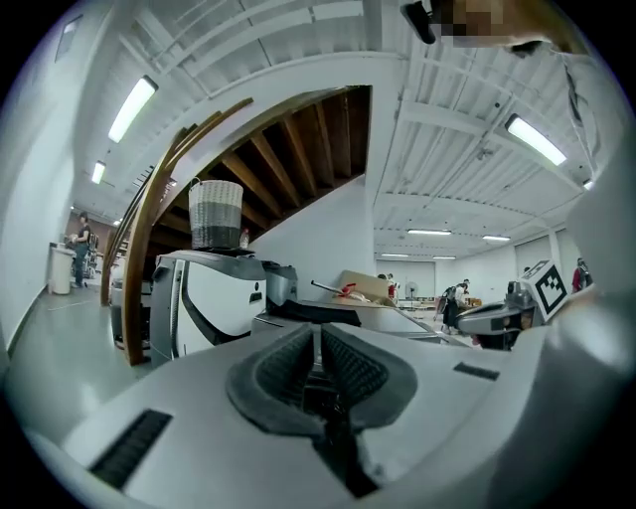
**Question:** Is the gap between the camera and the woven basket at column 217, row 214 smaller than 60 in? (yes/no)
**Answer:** Yes.

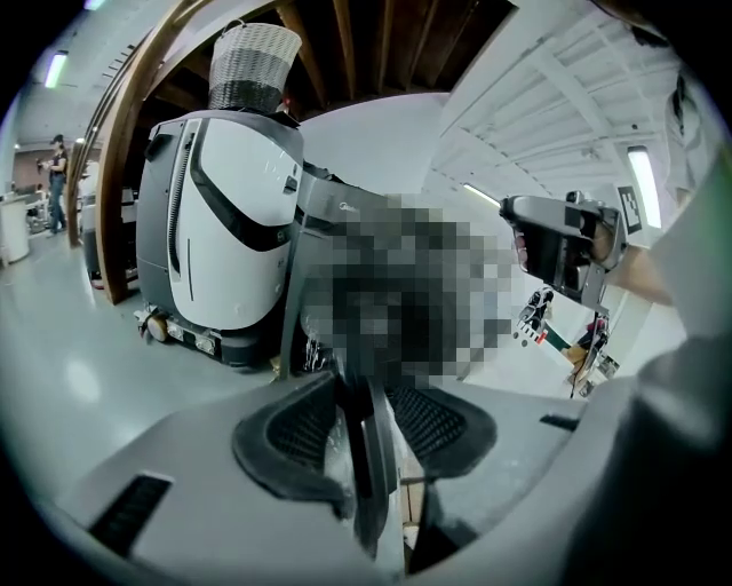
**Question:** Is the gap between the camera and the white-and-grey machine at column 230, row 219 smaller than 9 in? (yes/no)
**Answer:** No.

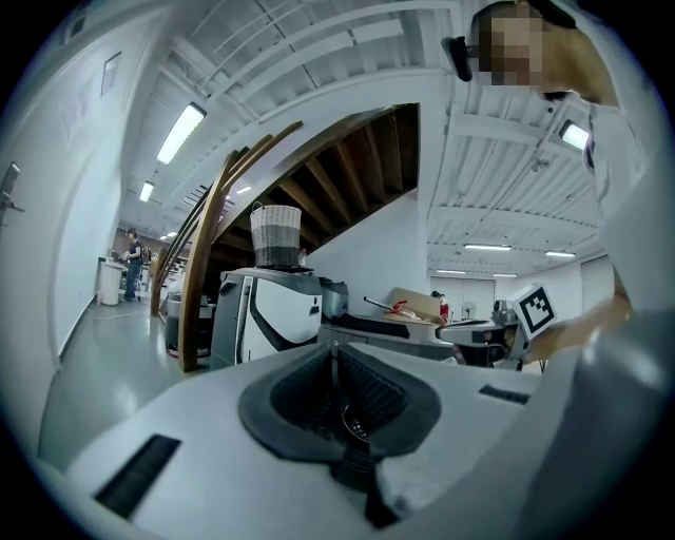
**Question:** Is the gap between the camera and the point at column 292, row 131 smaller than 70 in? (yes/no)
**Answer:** Yes.

